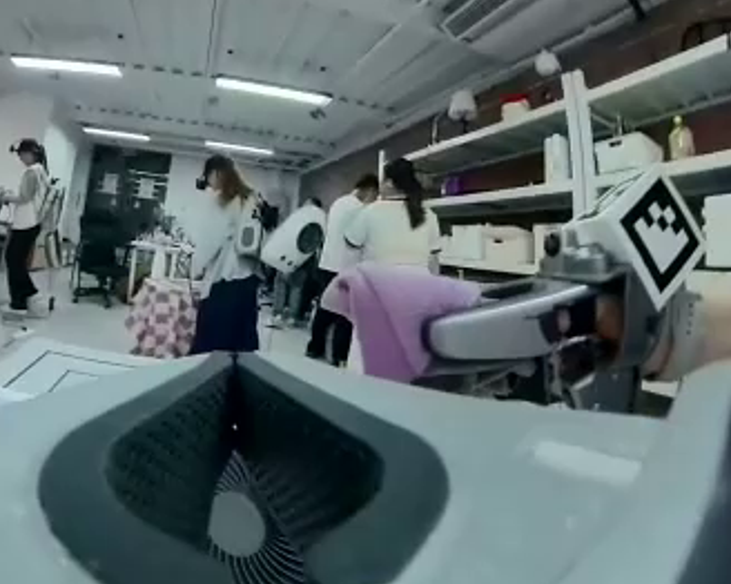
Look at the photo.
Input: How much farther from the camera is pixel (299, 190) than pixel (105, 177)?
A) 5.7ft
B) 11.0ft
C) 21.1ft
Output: A
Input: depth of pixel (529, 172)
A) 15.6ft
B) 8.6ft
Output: B
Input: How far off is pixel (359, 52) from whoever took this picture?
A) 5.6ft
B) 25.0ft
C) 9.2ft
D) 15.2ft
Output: C
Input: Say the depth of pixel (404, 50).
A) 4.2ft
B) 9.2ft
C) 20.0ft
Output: B
